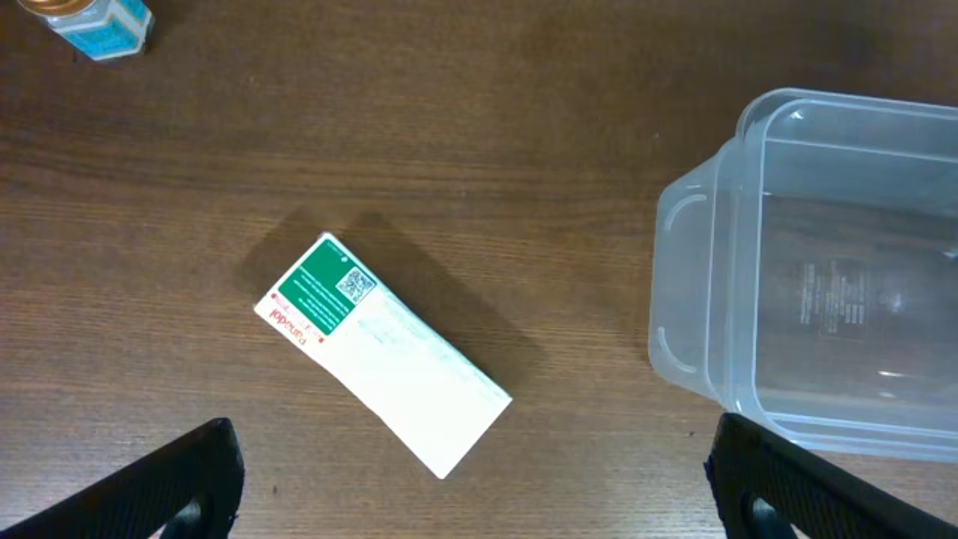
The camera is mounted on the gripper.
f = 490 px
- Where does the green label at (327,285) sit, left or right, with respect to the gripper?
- left
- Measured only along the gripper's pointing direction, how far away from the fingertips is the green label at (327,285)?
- 13.2 cm
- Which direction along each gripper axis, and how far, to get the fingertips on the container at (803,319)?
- right: 18.6 cm / down: 7.5 cm / forward: 16.7 cm
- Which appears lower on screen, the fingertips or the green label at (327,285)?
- the fingertips
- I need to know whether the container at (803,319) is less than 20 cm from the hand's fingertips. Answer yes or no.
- no
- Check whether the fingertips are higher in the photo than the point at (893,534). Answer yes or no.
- yes
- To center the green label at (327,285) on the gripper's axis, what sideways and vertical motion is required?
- left: 7.2 cm / down: 3.5 cm
